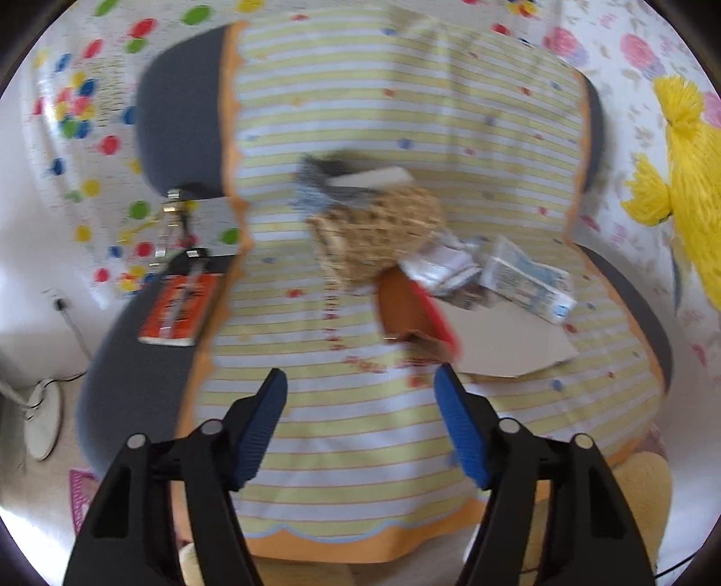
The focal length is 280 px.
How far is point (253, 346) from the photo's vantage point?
257 millimetres

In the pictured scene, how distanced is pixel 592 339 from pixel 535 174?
0.906 ft

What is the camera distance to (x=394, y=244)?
0.268 m

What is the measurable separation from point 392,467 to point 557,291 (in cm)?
23.7

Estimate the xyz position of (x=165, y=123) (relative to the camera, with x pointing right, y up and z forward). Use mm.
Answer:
(-273, 253, 254)

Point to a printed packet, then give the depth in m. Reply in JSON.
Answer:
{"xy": [527, 280], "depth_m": 0.255}

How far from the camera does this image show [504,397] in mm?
202

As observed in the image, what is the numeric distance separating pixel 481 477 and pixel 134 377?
0.316m

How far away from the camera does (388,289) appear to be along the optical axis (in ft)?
0.911

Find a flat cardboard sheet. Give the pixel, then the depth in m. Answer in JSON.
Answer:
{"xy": [509, 343], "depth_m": 0.244}

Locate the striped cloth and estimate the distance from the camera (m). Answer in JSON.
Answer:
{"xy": [342, 442], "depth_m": 0.189}

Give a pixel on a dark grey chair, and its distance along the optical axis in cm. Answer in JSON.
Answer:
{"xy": [180, 135], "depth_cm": 27.0}

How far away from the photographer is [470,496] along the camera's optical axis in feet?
0.536

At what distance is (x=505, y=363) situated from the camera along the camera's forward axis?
0.226 metres

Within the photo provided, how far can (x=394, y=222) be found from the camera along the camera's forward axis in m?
0.262

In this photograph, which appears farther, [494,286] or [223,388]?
[494,286]

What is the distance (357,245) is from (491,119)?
0.285m

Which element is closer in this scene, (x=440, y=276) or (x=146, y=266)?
(x=440, y=276)

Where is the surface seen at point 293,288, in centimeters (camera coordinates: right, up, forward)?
(-7.6, 1.8, 31.5)

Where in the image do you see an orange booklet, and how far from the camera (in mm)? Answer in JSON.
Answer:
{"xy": [180, 311], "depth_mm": 270}

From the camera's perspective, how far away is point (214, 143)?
0.285 m

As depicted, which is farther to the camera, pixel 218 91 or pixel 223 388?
pixel 218 91

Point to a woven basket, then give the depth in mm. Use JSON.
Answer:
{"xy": [383, 235], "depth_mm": 258}
